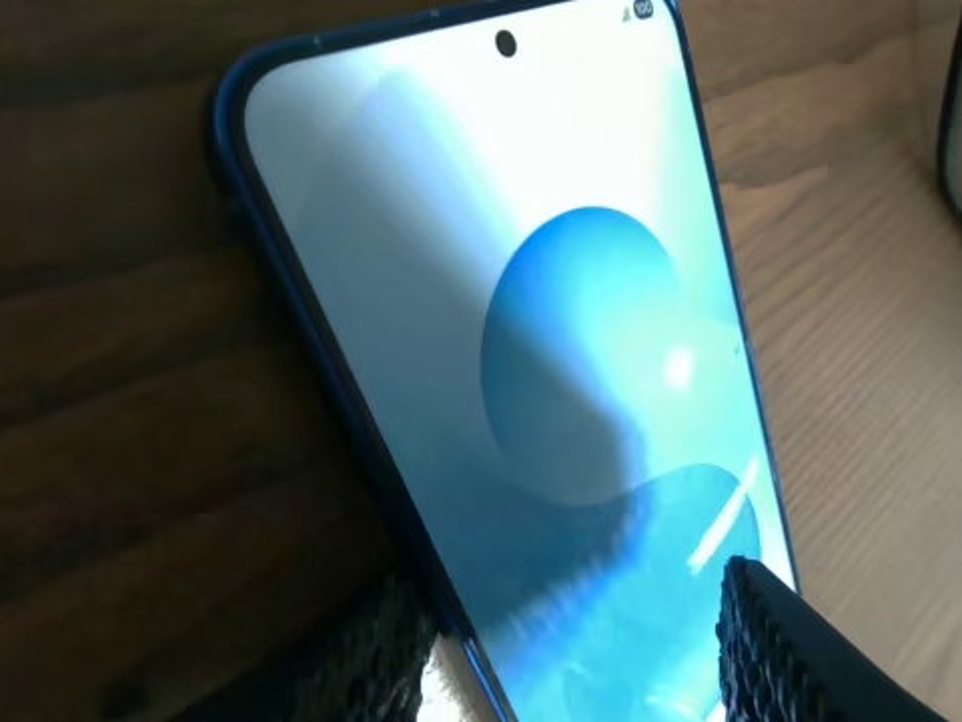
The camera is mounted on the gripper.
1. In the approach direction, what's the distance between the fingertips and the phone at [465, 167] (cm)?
1.8 centimeters.
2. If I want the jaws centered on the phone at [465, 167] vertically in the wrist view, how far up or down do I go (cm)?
Up: 5.7 centimeters.
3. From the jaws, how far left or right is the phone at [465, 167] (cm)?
Left: 1.4 centimeters.
